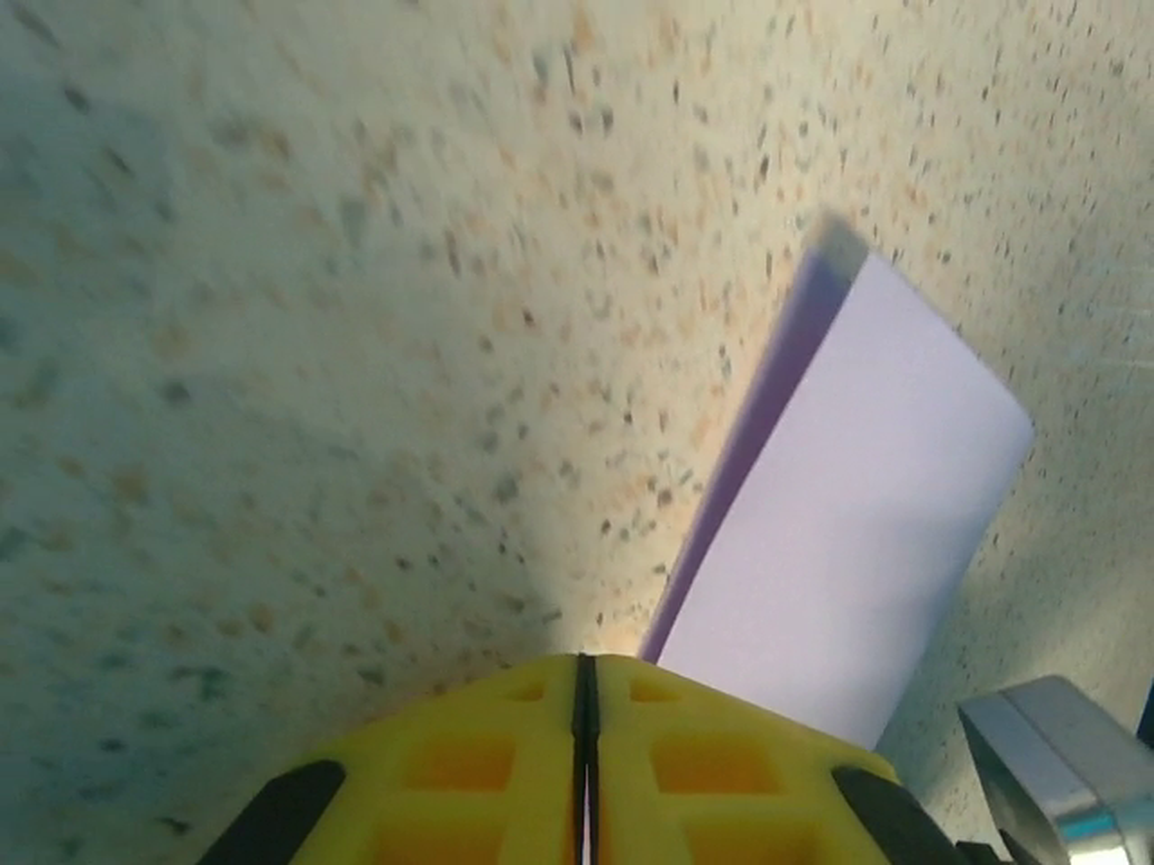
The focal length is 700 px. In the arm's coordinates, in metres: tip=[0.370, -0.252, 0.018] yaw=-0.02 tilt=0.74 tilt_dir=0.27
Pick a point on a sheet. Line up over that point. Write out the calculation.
Sheet: at (848, 523)
Going straight down, the gripper lands at: (553, 665)
Gap right in the picture ~ 0.071 m
Gap up in the picture ~ 0.002 m
Picture right, in the arm's axes = (cos(yaw), sin(yaw)) = (cos(-0.02), sin(-0.02)) = (1.000, -0.020)
Picture up, in the arm's axes = (-sin(yaw), cos(yaw)) = (0.020, 1.000)
Move = gap right * picture right + gap up * picture up = 0.071 * (1.000, -0.020) + 0.002 * (0.020, 1.000) = (0.071, 0.001) m
New position = tip + move = (0.370, -0.252) + (0.071, 0.001) = (0.441, -0.251) m
Length of the move = sqrt(0.071**2 + 0.001**2) = 0.071 m
Lined up to begin with (within 0.02 m)? 0.071 >= 0.02, so no
